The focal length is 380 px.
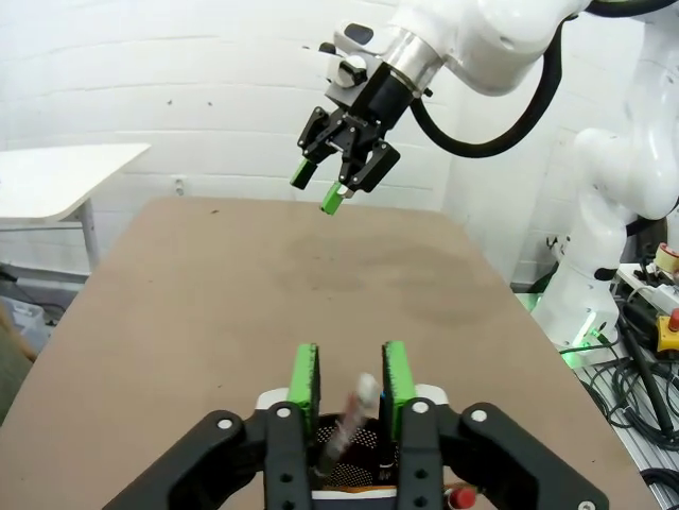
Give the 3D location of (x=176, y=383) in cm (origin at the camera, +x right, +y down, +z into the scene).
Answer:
(-14.7, 11.2, 31.5)

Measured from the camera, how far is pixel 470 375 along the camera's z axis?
14.45 inches

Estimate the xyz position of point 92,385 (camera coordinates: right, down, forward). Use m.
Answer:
(-0.227, 0.116, 0.290)

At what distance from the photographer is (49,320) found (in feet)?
4.874

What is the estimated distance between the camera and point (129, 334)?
356 mm

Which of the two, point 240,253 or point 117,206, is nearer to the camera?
point 240,253

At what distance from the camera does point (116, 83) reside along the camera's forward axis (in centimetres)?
132.9

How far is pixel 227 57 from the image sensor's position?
1358 millimetres

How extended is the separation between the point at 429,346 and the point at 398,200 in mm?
1361

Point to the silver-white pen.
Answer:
(355, 408)

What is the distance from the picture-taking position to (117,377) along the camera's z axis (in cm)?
30.5

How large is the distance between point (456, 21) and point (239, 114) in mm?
1292

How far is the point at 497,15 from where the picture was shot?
0.940ft

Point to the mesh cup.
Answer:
[361,452]

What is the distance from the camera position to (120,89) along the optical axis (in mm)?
1348

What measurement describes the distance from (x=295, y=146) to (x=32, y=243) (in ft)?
5.217

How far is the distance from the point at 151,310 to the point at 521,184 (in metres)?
1.685

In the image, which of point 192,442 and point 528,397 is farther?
point 528,397
